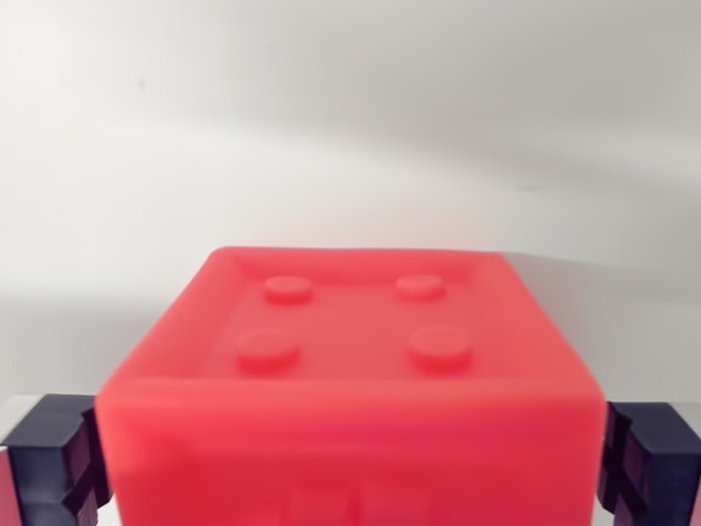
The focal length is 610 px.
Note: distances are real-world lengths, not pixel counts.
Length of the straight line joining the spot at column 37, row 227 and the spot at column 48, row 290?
1.2 centimeters

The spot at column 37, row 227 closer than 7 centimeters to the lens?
no

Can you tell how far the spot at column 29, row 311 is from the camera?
11.9 centimeters

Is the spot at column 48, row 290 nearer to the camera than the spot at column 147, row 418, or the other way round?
the spot at column 147, row 418

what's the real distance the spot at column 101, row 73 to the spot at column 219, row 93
2.0 centimeters

